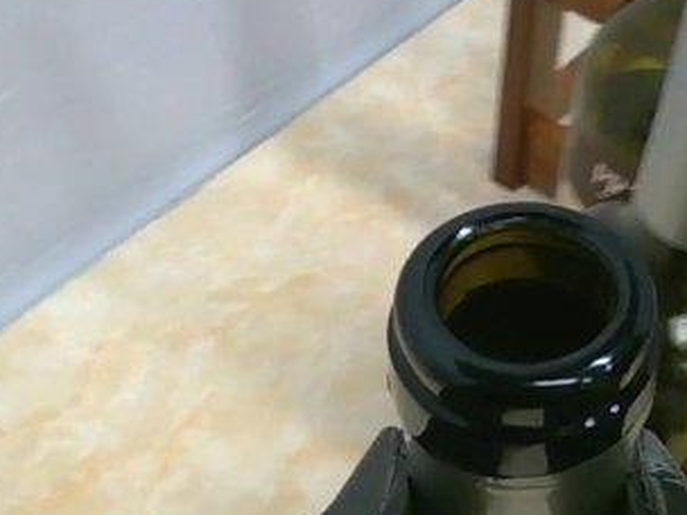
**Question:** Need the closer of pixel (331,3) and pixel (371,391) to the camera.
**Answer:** pixel (371,391)

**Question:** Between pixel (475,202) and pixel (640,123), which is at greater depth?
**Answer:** pixel (475,202)

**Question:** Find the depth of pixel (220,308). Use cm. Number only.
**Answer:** 47.7

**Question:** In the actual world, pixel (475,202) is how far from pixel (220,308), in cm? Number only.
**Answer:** 14.2

